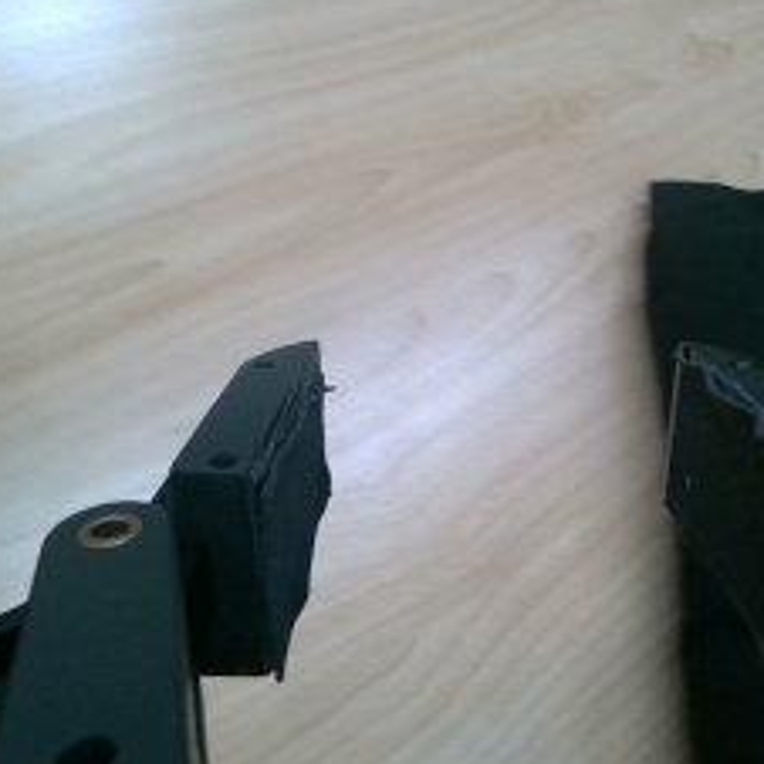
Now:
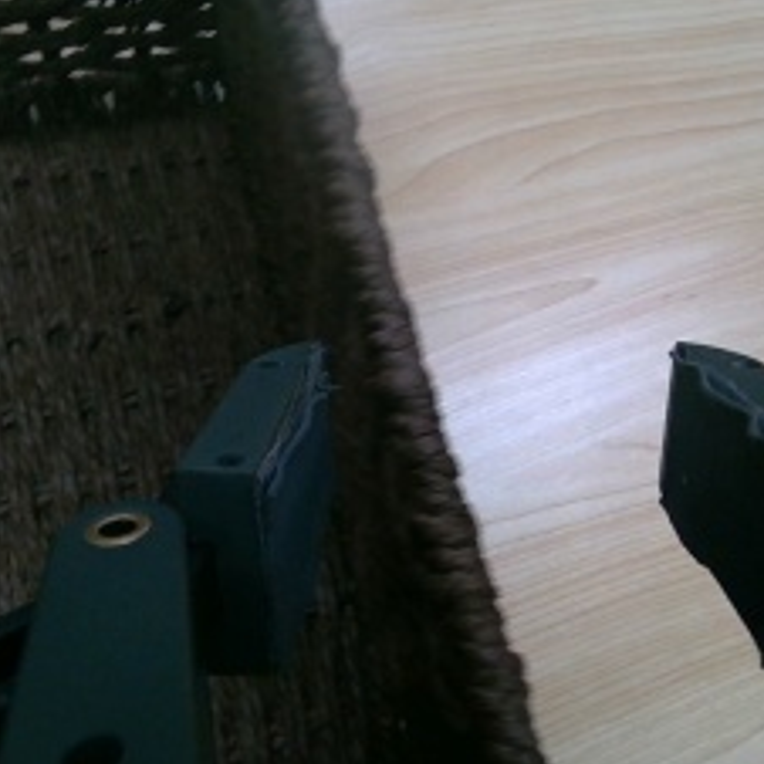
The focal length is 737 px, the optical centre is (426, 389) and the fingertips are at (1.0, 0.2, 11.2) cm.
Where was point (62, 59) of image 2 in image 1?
out of view
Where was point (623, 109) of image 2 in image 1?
[198, 84]
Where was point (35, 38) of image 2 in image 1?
out of view
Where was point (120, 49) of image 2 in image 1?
out of view
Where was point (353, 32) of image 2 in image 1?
out of view
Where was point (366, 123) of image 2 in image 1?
out of view
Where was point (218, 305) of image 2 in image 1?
out of view
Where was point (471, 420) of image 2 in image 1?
[0, 431]
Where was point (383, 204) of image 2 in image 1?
out of view
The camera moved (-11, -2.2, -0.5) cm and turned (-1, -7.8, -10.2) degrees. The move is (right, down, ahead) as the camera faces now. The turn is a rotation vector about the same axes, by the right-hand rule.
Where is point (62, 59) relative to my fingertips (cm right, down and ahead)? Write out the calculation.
In image 1: out of view, so can't triangulate
Estimated depth ≈ 22.5 cm
Right of the camera ≈ -11.2 cm
Down from the camera ≈ -10.2 cm
From the fingertips = (right, down, depth) − fingertips = (-11.2, -10.2, 22.5) − (1.0, 0.2, 11.2) = (-12.2, -10.4, 11.3) cm
Would closing now pinch that exact spot? no
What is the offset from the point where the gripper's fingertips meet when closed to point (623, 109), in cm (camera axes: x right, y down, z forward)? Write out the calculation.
In image 1: (198, 84)
Lens distortion: small
With the camera's turn undone = (198, 84) rotated by (1, 7.8, 10.2) degrees = (359, 51)
Parallax in x = 359 − 623 = -264 px
Pixels from centre = 359 − 426 = -67 px
Depth = (focal length × move right − pixels from centre × move ahead) / parallax = (737 × (-11) − (-67) × (-0.5)) / (-264) = (-8107 − 33.5) / (-264) = -8140.5 / (-264) = 30.8 cm
Right of the camera = (x − centre x) × depth / focal length = (623 − 426) × 30.8 / 737 = 8.2 cm
Down from the camera = (y − centre y) × depth / focal length = (109 − 389) × 30.8 / 737 = -11.7 cm
From the fingertips = (right, down, depth) − fingertips = (8.2, -11.7, 30.8) − (1.0, 0.2, 11.2) = (7.2, -11.9, 19.6) cm
Would closing now pinch that exact spot? no
